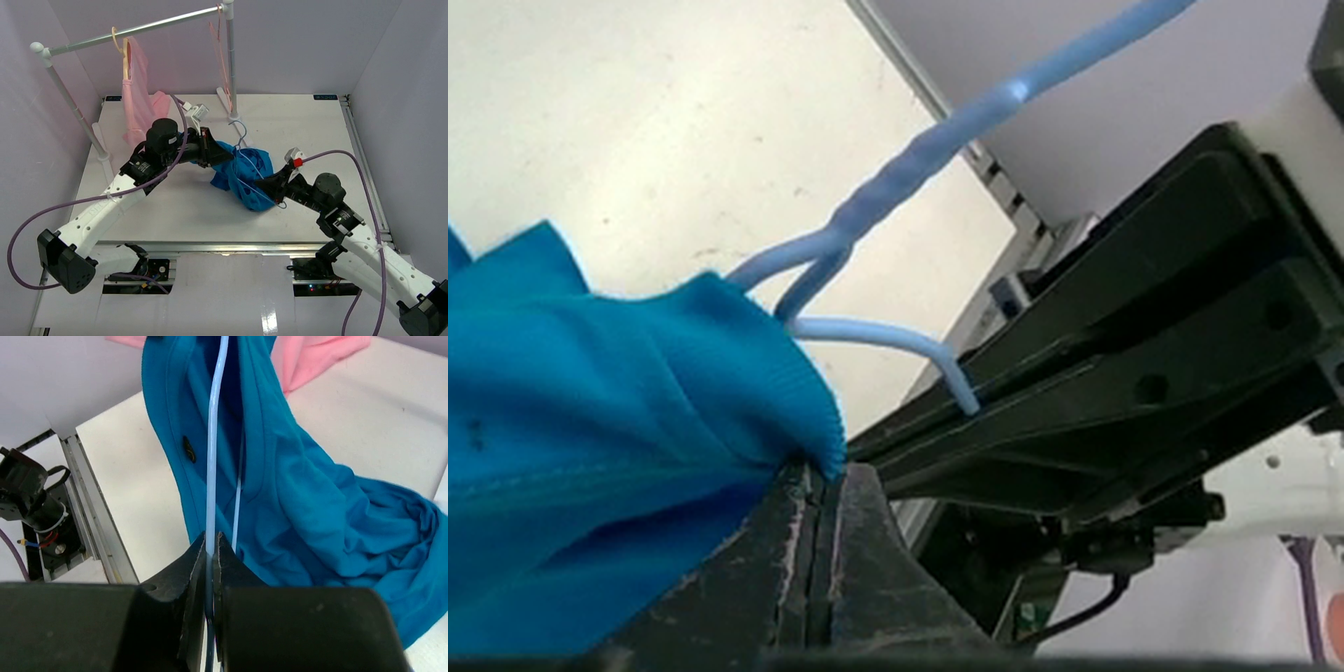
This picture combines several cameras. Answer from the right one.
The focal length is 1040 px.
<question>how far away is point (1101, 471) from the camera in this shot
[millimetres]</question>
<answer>Roughly 279 millimetres.</answer>
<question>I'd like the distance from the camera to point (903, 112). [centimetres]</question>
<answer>Roughly 69.9 centimetres.</answer>
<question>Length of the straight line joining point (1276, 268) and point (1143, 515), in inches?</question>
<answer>Roughly 11.3 inches.</answer>
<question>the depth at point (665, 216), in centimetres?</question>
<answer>Roughly 53.3 centimetres.</answer>
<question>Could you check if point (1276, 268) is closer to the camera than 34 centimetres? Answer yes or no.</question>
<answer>Yes.</answer>
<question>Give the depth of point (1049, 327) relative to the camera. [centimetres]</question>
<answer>Roughly 25.9 centimetres.</answer>
